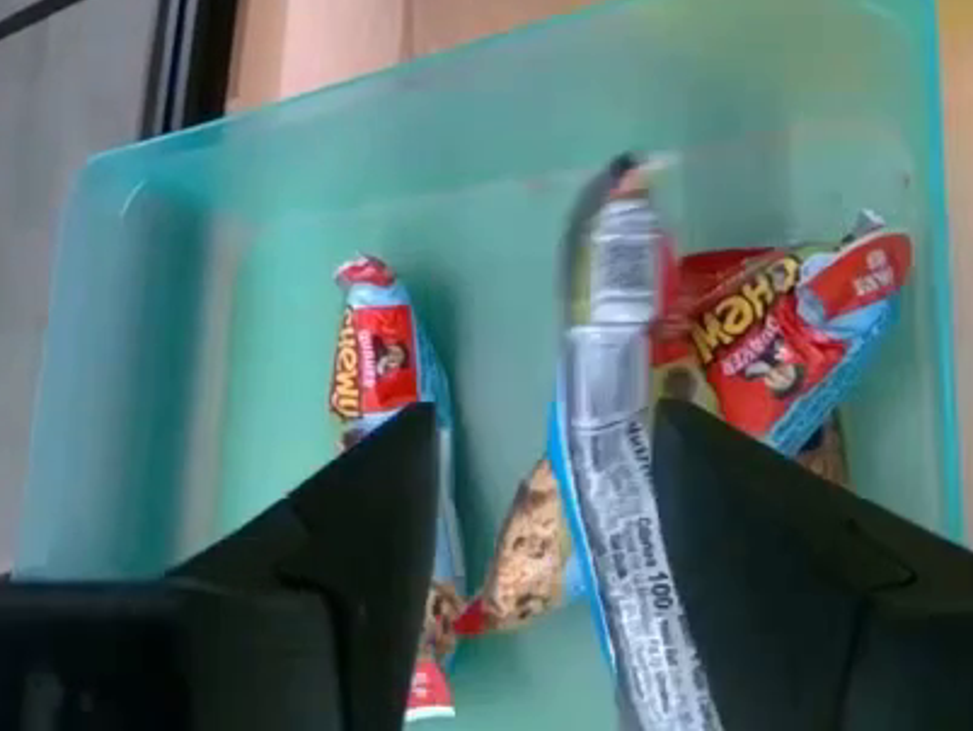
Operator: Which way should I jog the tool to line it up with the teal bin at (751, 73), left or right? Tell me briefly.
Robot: Going by the photo, right.
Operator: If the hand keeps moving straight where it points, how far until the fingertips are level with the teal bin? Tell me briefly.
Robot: Looks like 0.088 m.
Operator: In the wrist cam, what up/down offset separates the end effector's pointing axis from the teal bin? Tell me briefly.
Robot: Nudge it 0.044 m up.
